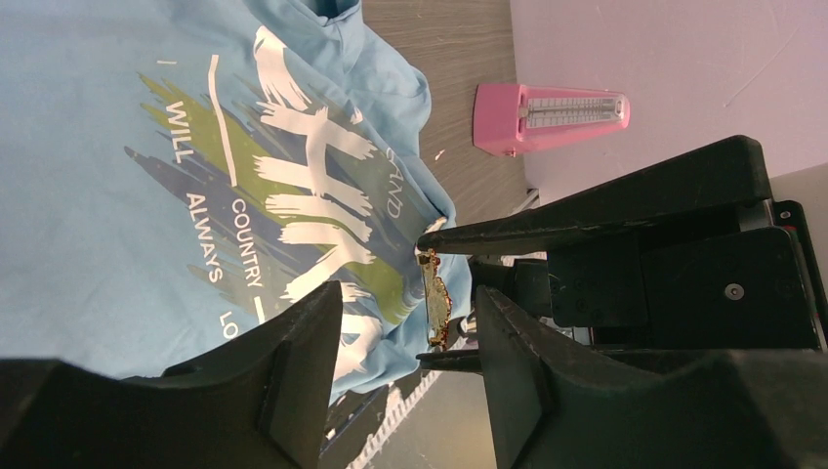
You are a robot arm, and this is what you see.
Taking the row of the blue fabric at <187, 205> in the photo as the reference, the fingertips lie below it.
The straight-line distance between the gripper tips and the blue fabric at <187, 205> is 22 cm.
